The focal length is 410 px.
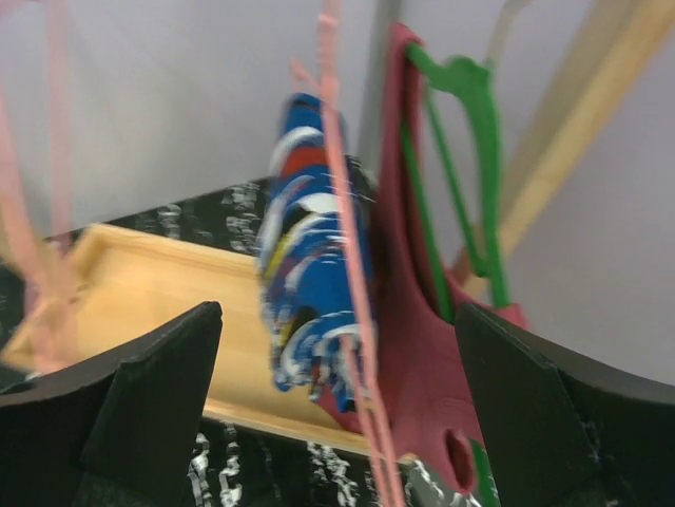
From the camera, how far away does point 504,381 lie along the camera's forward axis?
0.105 m

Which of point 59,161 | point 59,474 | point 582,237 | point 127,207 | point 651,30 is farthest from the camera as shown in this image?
point 127,207

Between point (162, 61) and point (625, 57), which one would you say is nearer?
point (625, 57)

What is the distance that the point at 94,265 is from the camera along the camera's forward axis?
2.200 feet

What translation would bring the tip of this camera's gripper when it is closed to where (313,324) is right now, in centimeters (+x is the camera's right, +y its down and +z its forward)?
(-1.7, 2.7, 13.6)

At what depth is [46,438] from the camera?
0.061 metres

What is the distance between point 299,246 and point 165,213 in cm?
52.3

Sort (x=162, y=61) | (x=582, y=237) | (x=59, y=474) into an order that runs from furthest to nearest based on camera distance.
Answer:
(x=162, y=61) > (x=582, y=237) > (x=59, y=474)

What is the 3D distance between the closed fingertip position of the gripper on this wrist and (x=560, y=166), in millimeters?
148

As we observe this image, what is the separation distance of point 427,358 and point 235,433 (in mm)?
378

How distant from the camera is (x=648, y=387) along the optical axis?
0.073 m

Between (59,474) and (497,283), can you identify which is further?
(497,283)

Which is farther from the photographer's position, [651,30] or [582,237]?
[582,237]

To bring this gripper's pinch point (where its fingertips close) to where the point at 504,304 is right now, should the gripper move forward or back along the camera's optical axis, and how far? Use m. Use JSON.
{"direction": "forward", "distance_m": 0.043}

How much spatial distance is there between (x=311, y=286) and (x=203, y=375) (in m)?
0.173

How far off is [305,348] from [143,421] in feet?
0.714

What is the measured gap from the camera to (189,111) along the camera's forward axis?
624 millimetres

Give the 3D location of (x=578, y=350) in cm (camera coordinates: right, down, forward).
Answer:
(27.4, 10.6, 47.4)

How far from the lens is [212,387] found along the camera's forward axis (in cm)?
58.9

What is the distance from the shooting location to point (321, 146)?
36.2 centimetres

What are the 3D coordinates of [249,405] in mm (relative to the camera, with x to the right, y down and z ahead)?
(-130, 206, 578)

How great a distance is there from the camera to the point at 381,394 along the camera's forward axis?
0.427 metres

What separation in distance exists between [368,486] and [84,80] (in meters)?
0.642

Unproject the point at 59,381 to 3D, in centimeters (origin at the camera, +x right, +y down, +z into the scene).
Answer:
(-5.4, 2.4, 7.8)

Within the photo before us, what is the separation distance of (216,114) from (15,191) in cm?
32.2

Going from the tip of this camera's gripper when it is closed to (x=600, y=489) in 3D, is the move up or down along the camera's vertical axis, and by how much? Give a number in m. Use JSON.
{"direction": "down", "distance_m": 0.020}

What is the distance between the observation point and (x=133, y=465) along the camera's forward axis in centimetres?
8.7
